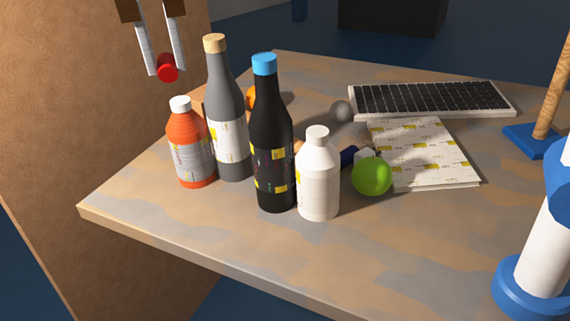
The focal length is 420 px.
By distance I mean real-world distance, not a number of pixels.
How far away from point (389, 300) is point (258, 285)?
0.537 feet

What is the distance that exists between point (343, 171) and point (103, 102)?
564mm

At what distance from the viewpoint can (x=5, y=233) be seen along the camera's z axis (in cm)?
185.4

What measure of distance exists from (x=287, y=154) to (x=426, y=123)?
33.3cm

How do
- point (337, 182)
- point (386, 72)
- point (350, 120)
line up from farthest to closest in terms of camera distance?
point (386, 72), point (350, 120), point (337, 182)

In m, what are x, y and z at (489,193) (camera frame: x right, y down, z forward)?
(0.305, 0.050, 0.620)

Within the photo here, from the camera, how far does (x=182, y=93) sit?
3.755 ft

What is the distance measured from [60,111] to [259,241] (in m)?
0.524

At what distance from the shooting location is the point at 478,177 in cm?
63.5

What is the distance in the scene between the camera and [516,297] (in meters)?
0.441

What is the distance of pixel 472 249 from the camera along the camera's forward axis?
0.539 meters

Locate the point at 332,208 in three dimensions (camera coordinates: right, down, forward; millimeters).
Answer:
(67, 68, 587)

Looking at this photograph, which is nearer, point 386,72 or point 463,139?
point 463,139

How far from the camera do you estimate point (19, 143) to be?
2.504ft

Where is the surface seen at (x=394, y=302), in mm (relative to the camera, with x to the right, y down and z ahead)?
(128, 165, 483)

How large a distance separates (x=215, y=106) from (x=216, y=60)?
0.211 ft

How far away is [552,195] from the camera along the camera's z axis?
356 mm

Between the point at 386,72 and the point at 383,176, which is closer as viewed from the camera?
the point at 383,176

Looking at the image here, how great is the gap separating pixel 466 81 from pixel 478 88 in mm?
35

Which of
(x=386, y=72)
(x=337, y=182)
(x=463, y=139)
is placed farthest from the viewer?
(x=386, y=72)

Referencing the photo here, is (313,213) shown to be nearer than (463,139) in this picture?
Yes

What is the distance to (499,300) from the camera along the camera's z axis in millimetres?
464

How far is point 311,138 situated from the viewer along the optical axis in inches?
20.86
